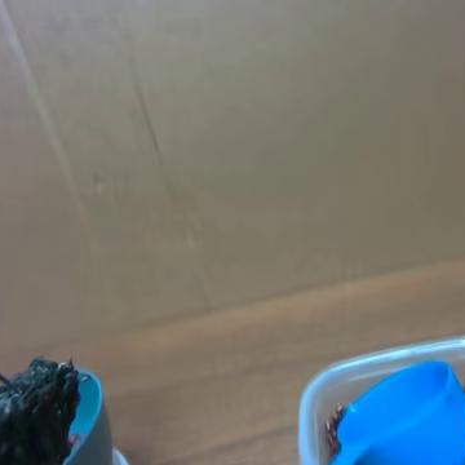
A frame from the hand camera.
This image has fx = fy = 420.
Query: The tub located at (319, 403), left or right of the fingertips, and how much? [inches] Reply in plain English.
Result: For the fingers to line up with the tub located at (319, 403), the hand should shift 1.0 in right.
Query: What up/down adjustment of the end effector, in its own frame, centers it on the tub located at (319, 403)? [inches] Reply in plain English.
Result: For the arm to point straight at the tub located at (319, 403), its up/down shift in the gripper's own frame is 6.7 in down.
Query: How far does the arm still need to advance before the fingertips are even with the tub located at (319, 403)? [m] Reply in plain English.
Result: The remaining forward travel before the fingers are even with the tub located at (319, 403) is 0.153 m.
